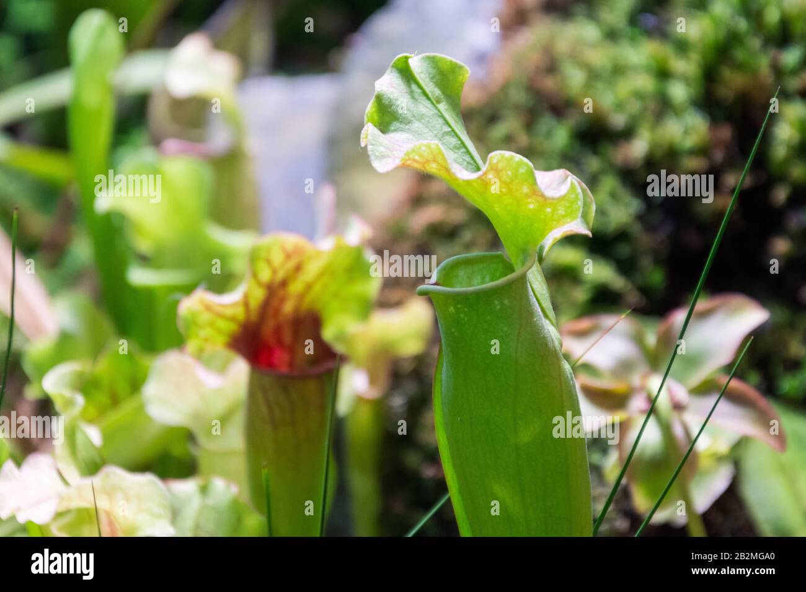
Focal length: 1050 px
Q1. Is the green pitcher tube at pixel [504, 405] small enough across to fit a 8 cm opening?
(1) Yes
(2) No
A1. (1)

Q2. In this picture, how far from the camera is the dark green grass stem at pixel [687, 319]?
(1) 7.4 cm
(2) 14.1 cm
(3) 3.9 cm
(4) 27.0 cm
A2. (4)

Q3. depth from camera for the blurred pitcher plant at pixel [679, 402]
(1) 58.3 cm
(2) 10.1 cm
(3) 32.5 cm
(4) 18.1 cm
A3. (3)

